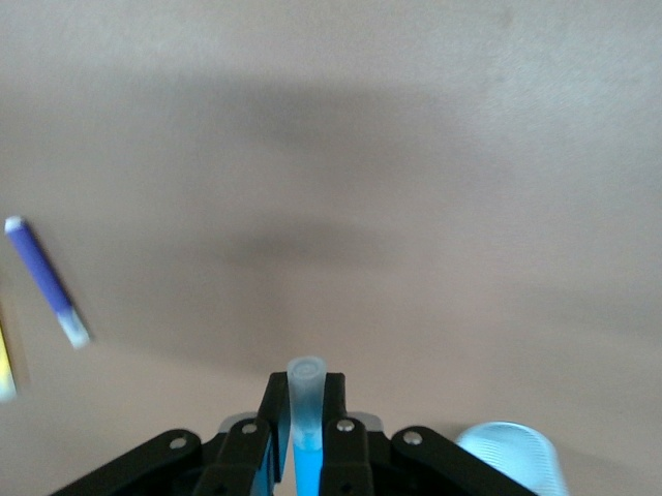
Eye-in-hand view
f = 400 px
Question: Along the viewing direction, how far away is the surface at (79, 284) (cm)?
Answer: 38.5 cm

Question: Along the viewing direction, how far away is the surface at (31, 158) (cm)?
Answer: 34.4 cm

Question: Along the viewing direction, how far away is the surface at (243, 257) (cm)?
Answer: 33.6 cm

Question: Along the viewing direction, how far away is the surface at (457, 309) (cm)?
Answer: 31.3 cm

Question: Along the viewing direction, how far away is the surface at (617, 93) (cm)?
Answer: 24.1 cm

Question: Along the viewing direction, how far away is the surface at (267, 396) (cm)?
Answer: 14.1 cm

